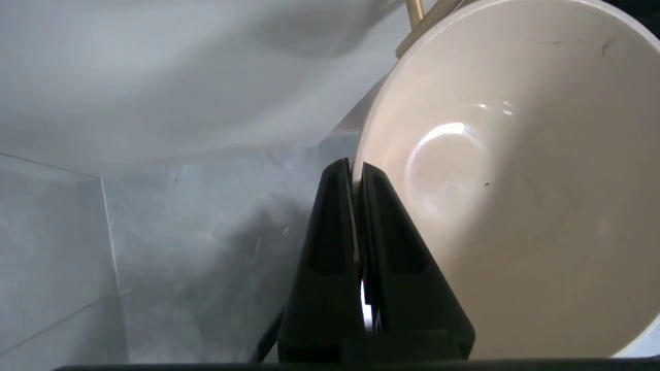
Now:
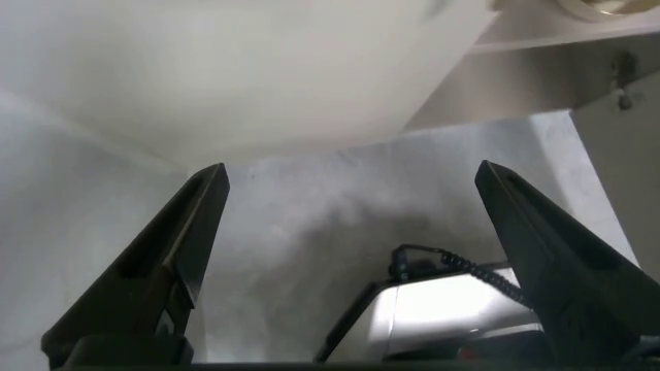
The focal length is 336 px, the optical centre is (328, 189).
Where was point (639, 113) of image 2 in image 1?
hidden
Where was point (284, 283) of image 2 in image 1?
[213, 289]
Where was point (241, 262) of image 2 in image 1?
[166, 270]
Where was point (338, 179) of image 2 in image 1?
[267, 181]
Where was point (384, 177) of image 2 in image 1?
[312, 178]
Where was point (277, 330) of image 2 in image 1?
[208, 336]
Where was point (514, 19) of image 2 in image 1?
hidden
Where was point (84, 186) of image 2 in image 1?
out of view
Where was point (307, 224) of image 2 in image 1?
[236, 227]
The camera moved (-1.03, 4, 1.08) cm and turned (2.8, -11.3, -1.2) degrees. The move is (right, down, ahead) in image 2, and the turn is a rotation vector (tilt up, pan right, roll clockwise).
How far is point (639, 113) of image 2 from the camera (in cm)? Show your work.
In image 1: hidden, so can't triangulate
Depth by eye: about 54.6 cm
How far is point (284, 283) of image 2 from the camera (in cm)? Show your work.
In image 1: (213, 289)
Lens distortion: small
With the camera's turn undone = (213, 289) rotated by (-2.8, 11.3, 1.2) degrees = (280, 300)
Disparity in y = 300 - 283 = 17 px
Pixels from centre = 300 - 189 = 111 px
Depth = (focal length * move down - pixels from centre * move ahead) / disparity = (336 * 4 - 111 * 1.08) / 17 = (1344 - 119.88) / 17 = 1224.12 / 17 = 72.0 cm
